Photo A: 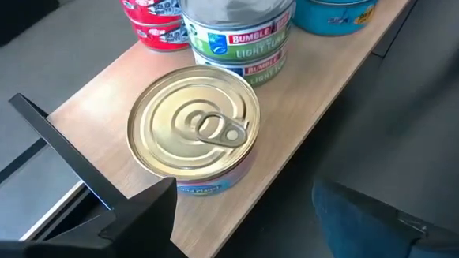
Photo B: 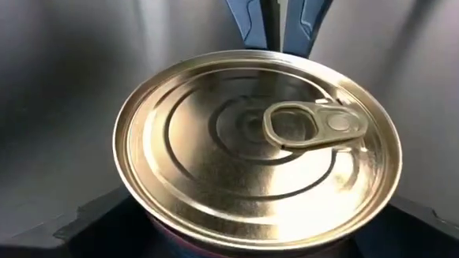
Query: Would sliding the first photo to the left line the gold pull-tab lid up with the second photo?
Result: no
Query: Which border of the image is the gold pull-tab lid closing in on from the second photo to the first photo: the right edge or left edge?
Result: left edge
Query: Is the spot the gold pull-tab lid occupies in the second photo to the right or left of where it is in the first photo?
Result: right
